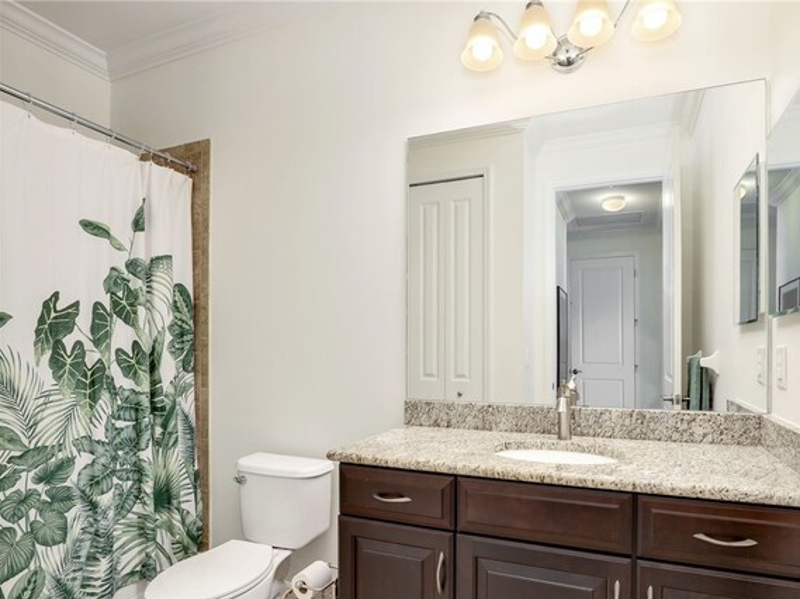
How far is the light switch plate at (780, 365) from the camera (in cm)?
143.0
